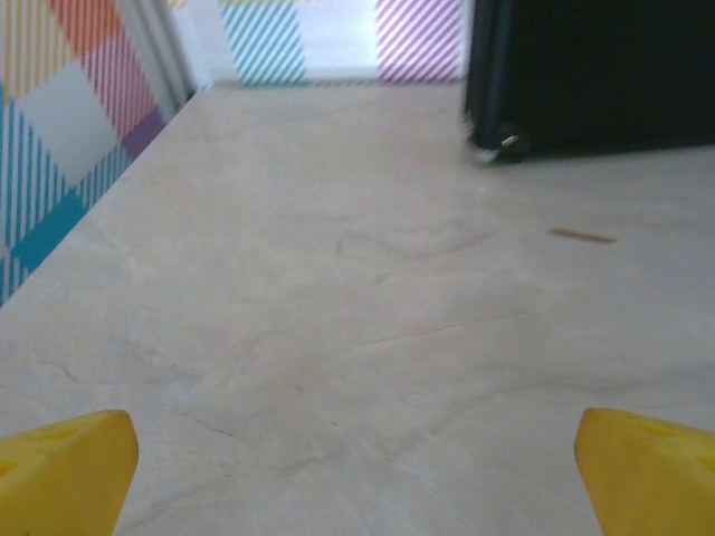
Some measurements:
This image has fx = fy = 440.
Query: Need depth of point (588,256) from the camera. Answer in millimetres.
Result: 278 mm
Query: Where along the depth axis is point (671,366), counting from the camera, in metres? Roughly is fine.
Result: 0.22 m
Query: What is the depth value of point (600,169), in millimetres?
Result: 338 mm
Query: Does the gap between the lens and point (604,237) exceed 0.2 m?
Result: yes
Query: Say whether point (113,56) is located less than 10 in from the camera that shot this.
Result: no
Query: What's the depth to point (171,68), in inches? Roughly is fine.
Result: 21 in
